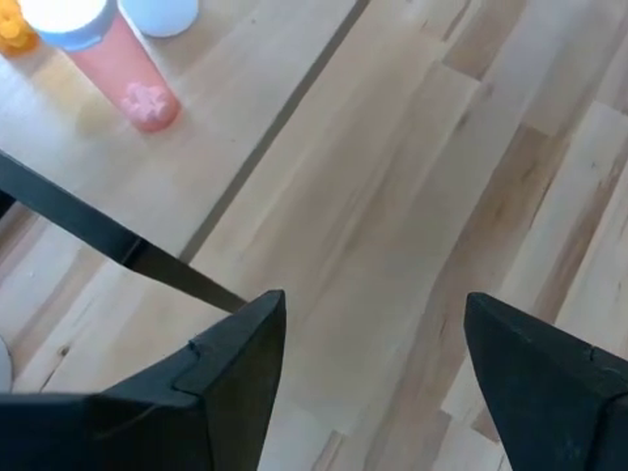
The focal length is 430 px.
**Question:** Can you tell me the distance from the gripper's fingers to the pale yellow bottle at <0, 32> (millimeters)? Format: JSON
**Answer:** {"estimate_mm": 216}

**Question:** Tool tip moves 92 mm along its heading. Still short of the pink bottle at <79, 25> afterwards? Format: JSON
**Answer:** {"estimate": false}

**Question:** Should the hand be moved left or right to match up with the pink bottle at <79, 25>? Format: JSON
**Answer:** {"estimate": "left"}

